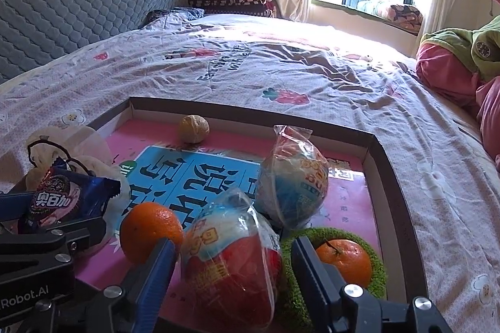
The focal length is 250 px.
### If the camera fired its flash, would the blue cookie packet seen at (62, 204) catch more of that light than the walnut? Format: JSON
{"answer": "yes"}

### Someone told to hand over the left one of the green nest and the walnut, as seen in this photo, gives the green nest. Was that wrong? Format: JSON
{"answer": "yes"}

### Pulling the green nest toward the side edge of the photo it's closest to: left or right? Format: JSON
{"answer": "right"}

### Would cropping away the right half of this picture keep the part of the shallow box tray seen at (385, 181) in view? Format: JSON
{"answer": "no"}

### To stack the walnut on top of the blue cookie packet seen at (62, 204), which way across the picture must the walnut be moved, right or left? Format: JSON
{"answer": "left"}

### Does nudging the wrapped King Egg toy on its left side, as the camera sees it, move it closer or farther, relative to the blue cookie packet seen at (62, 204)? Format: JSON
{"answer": "farther"}

